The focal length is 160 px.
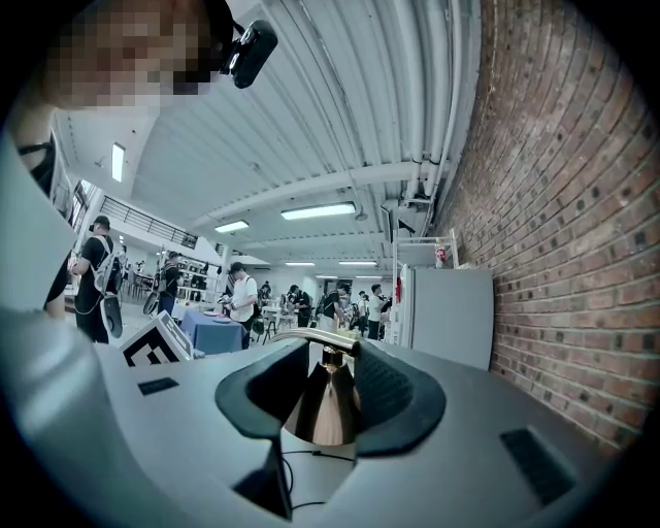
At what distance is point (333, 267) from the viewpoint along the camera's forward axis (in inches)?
162.63

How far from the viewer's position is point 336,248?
4034mm

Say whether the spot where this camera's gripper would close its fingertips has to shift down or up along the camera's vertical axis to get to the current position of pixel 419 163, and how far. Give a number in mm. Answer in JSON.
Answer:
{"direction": "up", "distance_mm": 978}

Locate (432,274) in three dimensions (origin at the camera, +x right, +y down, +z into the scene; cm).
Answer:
(59.2, 7.7, 82.1)

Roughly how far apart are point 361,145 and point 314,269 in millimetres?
3117

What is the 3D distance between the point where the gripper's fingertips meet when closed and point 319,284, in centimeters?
414.3

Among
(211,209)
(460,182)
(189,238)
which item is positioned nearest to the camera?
(460,182)

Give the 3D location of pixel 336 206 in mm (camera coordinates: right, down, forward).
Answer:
(65, -749, 2046)

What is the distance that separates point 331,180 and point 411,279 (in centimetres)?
166.0

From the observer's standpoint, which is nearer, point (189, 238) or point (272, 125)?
point (272, 125)

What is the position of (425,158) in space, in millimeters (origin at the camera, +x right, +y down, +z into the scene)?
(937, -1039, 1253)

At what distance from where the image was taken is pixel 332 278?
14.197 ft

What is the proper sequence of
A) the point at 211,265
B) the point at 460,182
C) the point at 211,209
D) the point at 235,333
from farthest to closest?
the point at 211,265 > the point at 211,209 > the point at 235,333 > the point at 460,182

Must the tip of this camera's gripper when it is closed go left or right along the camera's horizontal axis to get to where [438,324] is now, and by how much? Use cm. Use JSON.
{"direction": "right", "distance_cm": 60.8}

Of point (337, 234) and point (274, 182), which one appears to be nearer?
point (274, 182)

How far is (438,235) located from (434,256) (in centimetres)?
67.9

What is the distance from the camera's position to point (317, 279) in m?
4.159

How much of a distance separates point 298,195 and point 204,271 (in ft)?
12.625

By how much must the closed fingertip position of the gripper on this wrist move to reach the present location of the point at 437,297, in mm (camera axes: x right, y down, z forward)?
(613, 152, 673)

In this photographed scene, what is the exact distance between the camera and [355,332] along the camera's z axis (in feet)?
10.034

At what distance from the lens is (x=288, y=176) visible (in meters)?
2.114

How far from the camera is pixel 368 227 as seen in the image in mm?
3356

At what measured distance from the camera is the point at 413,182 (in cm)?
145.9

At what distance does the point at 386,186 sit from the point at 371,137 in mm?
808

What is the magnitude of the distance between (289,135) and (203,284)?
454.4 centimetres

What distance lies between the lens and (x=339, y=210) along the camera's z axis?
211.3 centimetres
